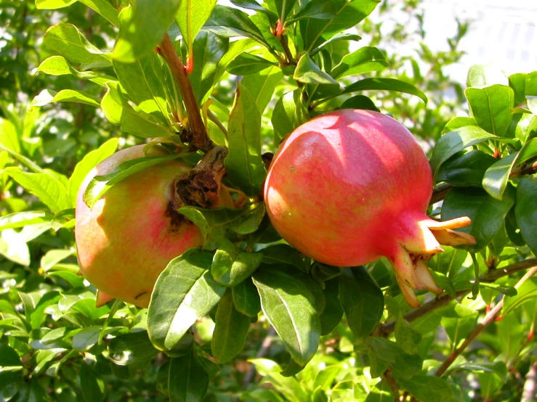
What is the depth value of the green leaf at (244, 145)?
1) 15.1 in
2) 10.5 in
1
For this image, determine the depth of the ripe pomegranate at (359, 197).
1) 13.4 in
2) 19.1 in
1
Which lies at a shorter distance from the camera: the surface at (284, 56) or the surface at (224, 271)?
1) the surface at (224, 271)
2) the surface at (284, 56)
1
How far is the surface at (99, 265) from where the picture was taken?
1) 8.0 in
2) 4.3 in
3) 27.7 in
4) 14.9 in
4
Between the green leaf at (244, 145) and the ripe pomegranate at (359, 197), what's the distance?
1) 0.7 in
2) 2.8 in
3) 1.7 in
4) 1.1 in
2
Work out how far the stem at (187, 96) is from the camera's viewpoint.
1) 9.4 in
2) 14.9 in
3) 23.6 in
2
